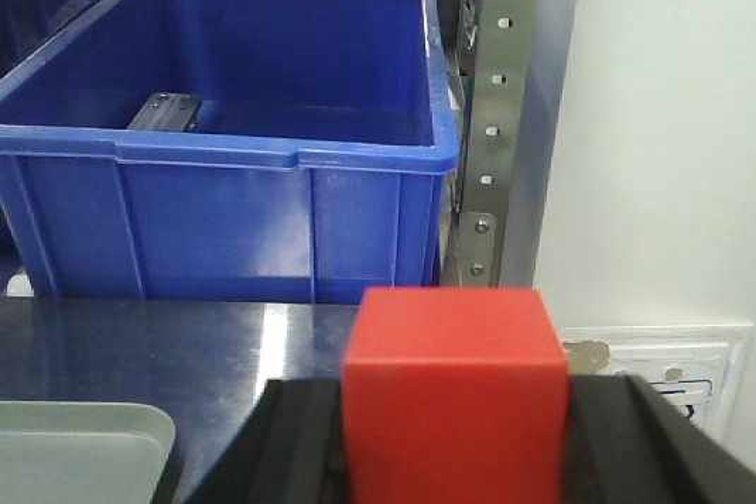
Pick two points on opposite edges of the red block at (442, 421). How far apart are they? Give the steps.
True span ≈ 3.3 cm
Opposite edges: (344, 421), (564, 421)
Span in the image = 564 − 344 = 220 px
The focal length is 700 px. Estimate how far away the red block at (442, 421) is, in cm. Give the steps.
Depth = focal length × true span ÷ span in the image = 700 × 3.3 ÷ 220 = 10.5 cm
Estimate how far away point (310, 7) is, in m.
0.89
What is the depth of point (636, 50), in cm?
72.4
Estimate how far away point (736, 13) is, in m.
0.72
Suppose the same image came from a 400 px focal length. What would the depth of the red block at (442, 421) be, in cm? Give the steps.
Depth = focal length × true span ÷ span in the image = 400 × 3.3 ÷ 220 = 6.0 cm
